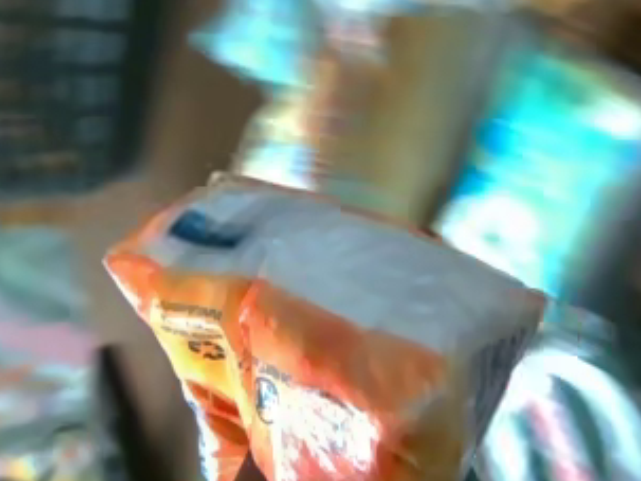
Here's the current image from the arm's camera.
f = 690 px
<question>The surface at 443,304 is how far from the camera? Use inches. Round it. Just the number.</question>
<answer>3</answer>
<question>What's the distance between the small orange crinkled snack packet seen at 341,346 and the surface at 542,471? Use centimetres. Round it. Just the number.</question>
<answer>15</answer>
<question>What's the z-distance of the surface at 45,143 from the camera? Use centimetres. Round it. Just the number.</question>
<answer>59</answer>
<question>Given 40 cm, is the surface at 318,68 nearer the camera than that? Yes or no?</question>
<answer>yes</answer>
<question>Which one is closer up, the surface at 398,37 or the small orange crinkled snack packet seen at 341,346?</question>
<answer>small orange crinkled snack packet seen at 341,346</answer>
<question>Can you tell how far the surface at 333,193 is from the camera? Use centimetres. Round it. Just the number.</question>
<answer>24</answer>
